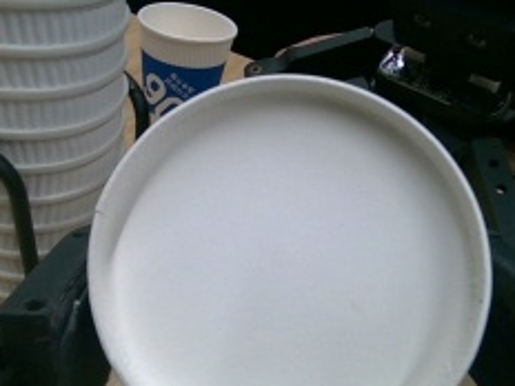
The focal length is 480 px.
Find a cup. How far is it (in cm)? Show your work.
Pixel: (192, 74)
Endpoints: (143, 62), (228, 56)
Apparent size = sqrt((228 - 143)**2 + (62 - 56)**2) = 85 px
True size ~ 6.8 cm
Depth = focal length * true size / apparent size = 480 * 6.8 / 85 = 38.4 cm
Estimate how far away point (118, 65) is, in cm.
17.9
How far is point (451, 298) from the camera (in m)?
0.072
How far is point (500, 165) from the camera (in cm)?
15.8
